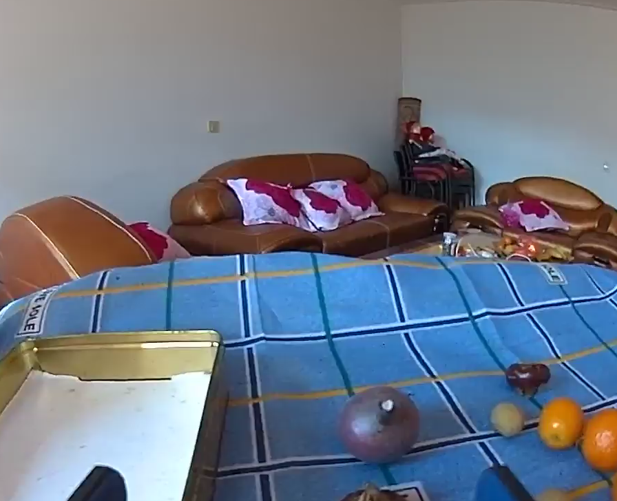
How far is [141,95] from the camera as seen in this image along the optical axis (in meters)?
2.384

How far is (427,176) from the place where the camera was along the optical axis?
12.600 feet

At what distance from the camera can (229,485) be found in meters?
0.222

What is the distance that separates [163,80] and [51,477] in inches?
106.66

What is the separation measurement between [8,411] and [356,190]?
9.805 feet

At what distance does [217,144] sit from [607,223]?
3147 millimetres

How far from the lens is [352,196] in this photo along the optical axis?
10.021 feet

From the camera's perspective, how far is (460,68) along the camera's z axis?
3.948 meters

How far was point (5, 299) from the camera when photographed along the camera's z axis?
5.156ft

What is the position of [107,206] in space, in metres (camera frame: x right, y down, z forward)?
(-1.197, -0.314, 2.339)

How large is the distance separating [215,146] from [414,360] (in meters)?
2.729

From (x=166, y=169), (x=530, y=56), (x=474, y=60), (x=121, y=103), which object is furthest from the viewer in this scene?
(x=474, y=60)

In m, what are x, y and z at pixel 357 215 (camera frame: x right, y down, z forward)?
(0.343, -0.250, 2.954)

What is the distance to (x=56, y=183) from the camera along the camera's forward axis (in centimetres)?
208.5

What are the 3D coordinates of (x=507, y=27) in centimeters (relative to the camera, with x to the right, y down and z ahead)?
(198.1, -241.2, 355.0)

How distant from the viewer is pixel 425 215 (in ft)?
10.767

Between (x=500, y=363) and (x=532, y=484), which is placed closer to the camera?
(x=532, y=484)

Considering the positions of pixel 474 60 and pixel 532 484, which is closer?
pixel 532 484

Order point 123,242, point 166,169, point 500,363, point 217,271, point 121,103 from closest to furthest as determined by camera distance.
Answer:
point 500,363 → point 217,271 → point 123,242 → point 121,103 → point 166,169

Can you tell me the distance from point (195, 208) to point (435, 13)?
11.476 ft

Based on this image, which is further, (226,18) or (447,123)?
(447,123)

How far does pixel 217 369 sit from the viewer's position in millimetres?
266

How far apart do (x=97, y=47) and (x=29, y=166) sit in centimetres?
80.8
